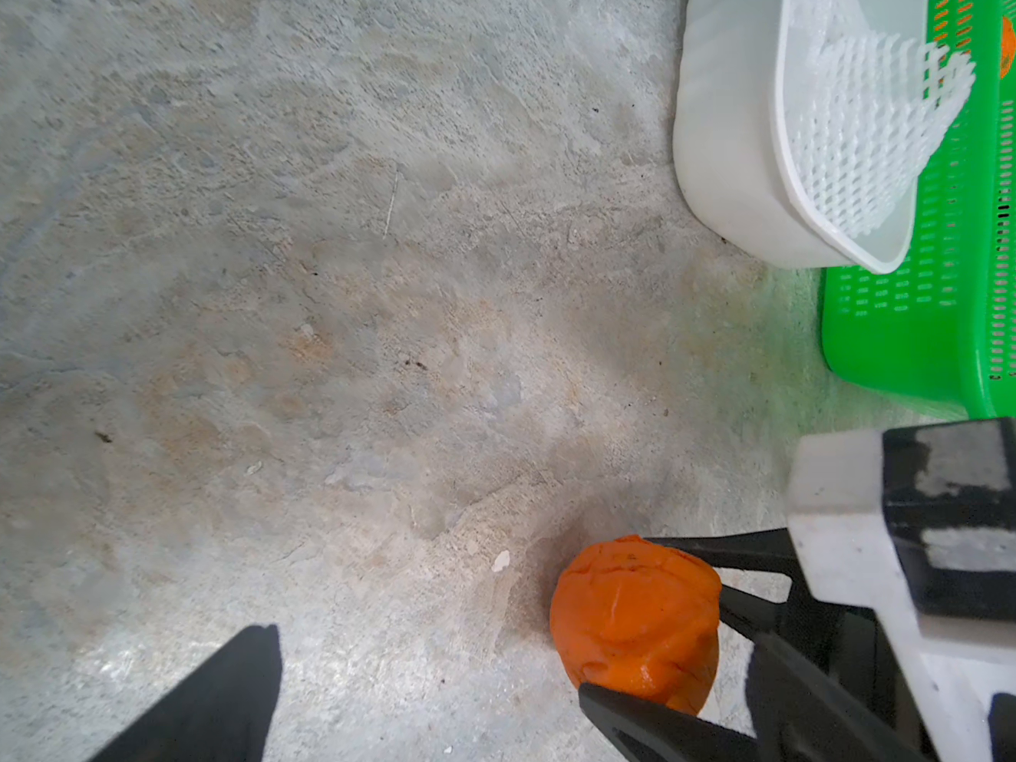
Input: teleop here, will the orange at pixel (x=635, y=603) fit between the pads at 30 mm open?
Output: No
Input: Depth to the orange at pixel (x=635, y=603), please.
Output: 18.6 cm
